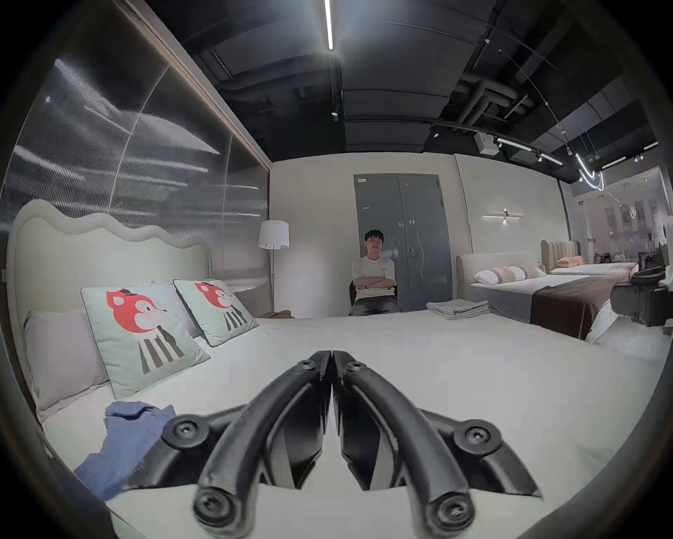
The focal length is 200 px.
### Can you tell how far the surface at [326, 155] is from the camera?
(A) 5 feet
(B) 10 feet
B

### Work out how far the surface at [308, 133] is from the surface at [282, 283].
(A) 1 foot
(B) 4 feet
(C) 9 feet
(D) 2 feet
C

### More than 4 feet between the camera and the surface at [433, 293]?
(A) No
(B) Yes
B

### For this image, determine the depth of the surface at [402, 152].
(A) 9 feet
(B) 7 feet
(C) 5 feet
A

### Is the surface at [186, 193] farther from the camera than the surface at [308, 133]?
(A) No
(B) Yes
A

